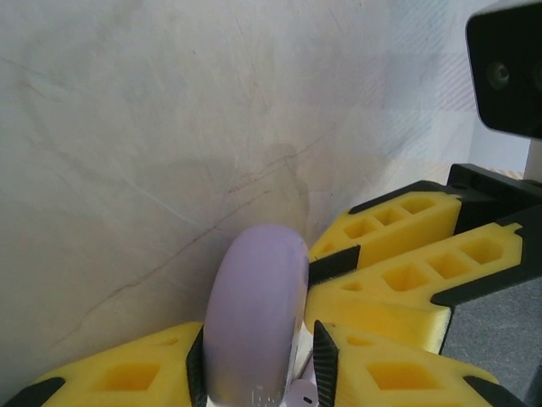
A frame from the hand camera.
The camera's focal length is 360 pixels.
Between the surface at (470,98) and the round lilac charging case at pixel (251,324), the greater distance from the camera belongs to the surface at (470,98).
